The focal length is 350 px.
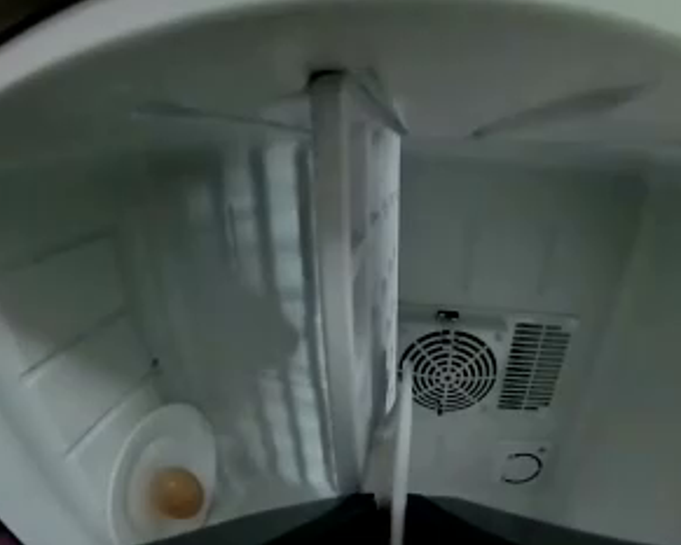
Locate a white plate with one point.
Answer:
(396, 485)

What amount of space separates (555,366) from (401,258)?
0.16m

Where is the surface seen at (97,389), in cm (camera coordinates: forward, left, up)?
(22.6, 17.8, -7.8)

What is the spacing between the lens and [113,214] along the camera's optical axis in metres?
0.25

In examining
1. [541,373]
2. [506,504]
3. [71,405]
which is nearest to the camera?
[71,405]

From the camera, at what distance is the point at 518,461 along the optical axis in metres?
0.28

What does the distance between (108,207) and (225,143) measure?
0.321 feet

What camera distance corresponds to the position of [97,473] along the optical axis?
0.21 metres

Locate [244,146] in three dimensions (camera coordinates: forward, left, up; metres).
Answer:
(0.244, 0.067, 0.088)

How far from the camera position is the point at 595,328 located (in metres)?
0.23

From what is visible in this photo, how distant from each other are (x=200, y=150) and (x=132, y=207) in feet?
0.23

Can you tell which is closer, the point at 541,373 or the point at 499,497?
the point at 541,373

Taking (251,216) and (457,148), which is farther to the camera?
(251,216)

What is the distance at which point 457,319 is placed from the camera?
251mm

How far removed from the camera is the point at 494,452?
287 millimetres

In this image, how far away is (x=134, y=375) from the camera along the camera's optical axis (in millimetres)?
263

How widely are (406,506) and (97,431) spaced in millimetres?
243

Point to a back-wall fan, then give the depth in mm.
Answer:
[450, 370], 260 mm

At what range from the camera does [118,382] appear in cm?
24.5
